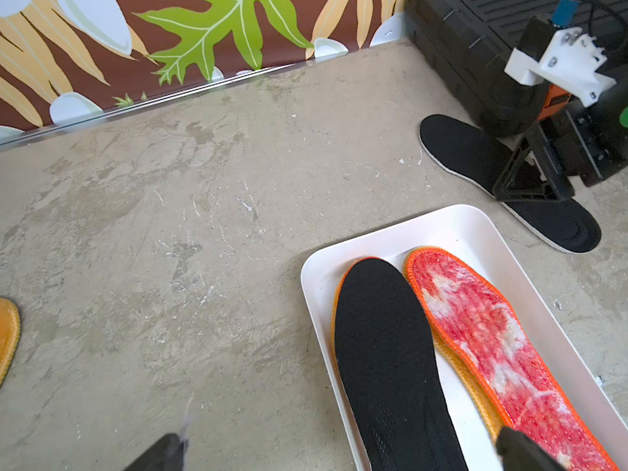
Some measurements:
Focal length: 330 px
(1) Shifting the gripper to the camera's left: is that moving closer to the red-white patterned insole at (475, 323)?
Solution: no
(2) If only the left half of the picture were kept, would the red-white patterned insole at (475, 323) be cropped out?
Solution: yes
